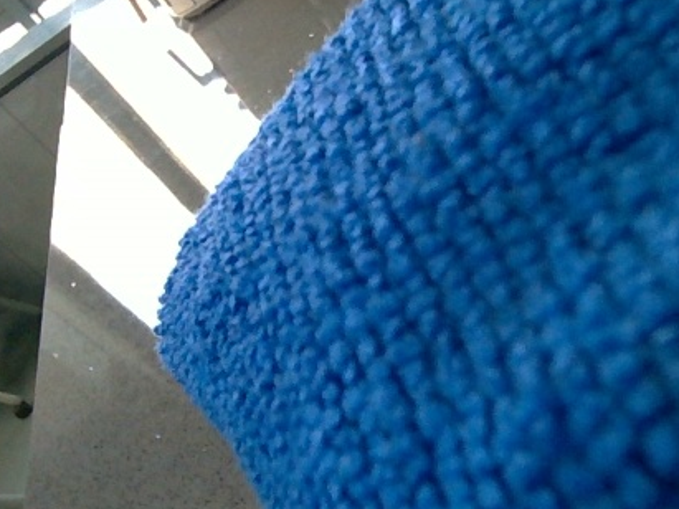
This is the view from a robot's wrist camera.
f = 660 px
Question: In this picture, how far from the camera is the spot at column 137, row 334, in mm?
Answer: 587

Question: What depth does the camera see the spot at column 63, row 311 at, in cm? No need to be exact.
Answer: 69

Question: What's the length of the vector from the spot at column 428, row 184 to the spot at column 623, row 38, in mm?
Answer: 23

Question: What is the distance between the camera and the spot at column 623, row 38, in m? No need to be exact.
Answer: 0.06

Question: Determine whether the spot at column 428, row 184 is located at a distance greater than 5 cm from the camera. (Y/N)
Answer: Y

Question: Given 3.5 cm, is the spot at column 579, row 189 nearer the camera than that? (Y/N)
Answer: N

